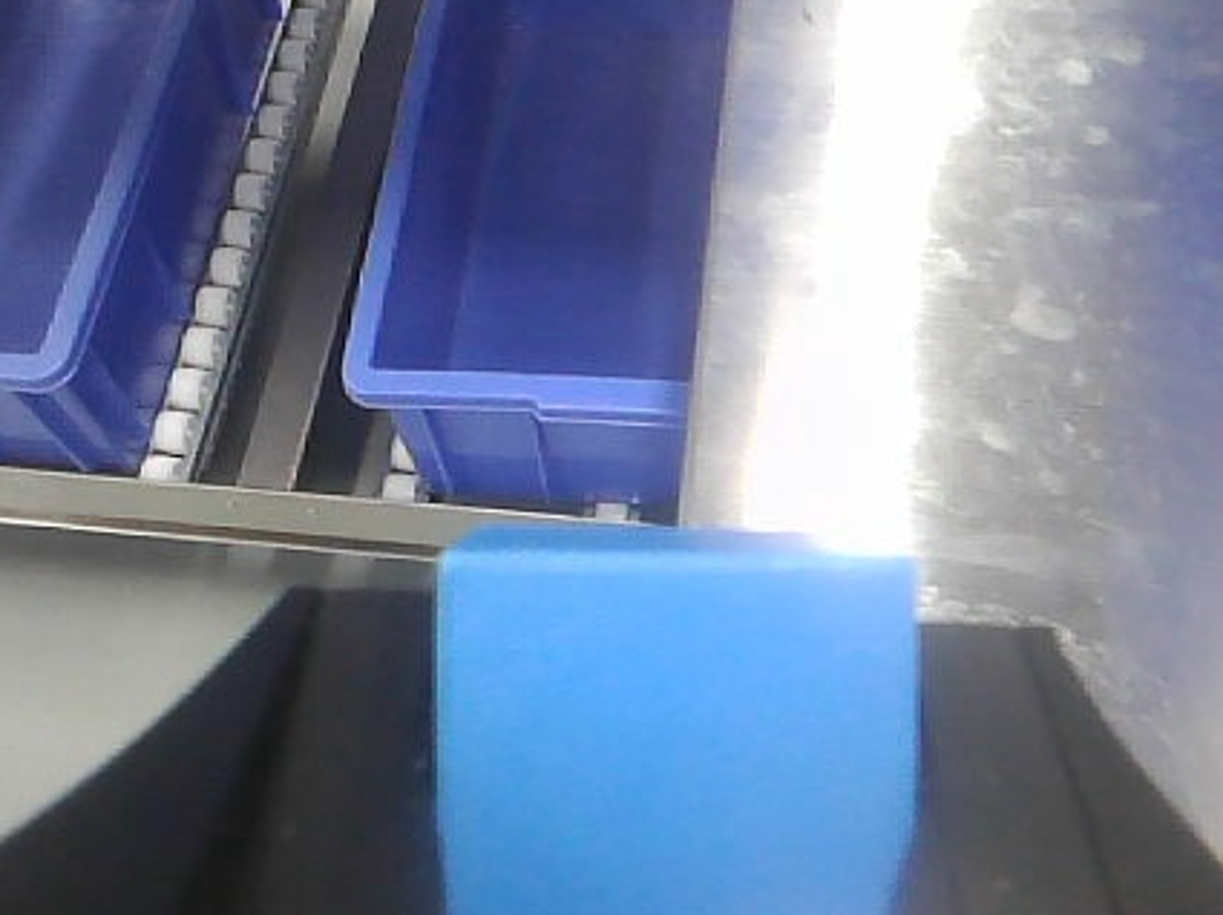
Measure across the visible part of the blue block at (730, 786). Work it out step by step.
True size ≈ 3.2 cm
Edges: (435, 786), (916, 786)
Apparent size = 916 − 435 = 481 px
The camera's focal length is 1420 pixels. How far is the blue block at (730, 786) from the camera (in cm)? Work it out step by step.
Depth = focal length × true size ÷ apparent size = 1420 × 3.2 ÷ 481 = 9.4 cm
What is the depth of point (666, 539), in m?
0.097
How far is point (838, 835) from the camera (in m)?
0.097
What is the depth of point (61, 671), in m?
1.020
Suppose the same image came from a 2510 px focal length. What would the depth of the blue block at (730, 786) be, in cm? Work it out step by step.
Depth = focal length × true size ÷ apparent size = 2510 × 3.2 ÷ 481 = 16.7 cm
